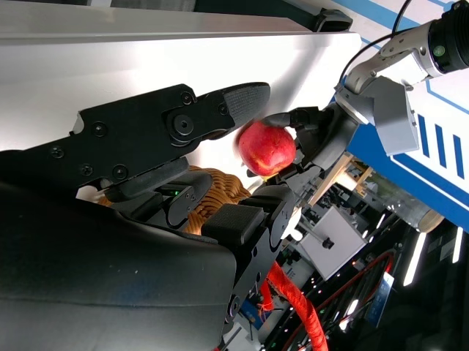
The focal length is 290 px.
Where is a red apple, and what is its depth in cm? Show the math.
Pixel: (266, 147)
Edges: (243, 162), (288, 132)
Span in pixels = √((288 - 243)² + (162 - 132)²) = 54 px
Real span ≈ 7.5 cm
Distance from the camera = focal length × real span / span in pixels = 290 × 7.5 / 54 = 40.3 cm
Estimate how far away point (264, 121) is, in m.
0.39
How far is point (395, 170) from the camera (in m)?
1.14
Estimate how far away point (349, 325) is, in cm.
466.2
